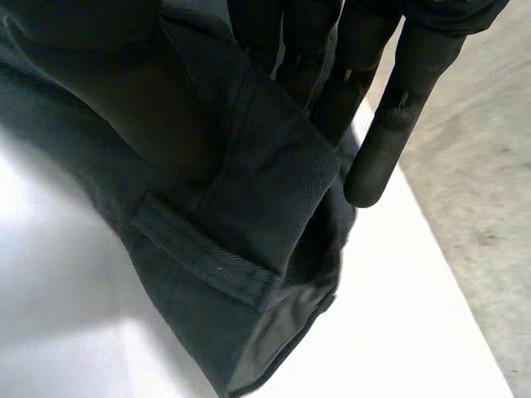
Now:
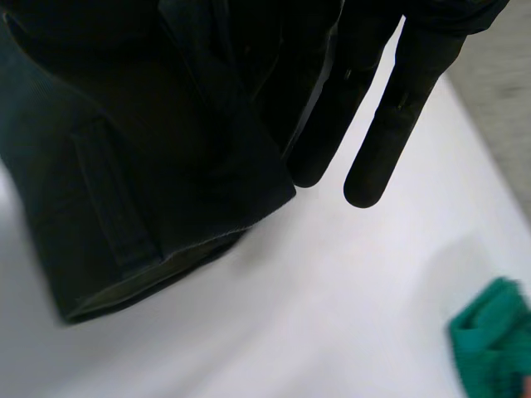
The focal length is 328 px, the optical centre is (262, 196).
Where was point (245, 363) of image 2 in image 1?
out of view
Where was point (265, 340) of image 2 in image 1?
out of view
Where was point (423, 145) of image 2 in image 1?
[400, 295]
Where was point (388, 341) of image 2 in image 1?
out of view
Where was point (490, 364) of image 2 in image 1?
out of view
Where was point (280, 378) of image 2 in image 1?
out of view
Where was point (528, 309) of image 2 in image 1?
out of view
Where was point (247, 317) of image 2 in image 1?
out of view
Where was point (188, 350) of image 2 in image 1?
out of view
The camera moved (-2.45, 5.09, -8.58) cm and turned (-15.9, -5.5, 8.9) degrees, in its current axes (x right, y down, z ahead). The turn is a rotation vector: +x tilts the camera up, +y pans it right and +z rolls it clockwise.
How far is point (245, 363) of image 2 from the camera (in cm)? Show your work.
Same point in image 1: out of view, so can't triangulate
Depth by eye ≈ 18.3 cm
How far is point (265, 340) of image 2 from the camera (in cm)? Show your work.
Same point in image 1: out of view, so can't triangulate
Depth by eye ≈ 19.5 cm
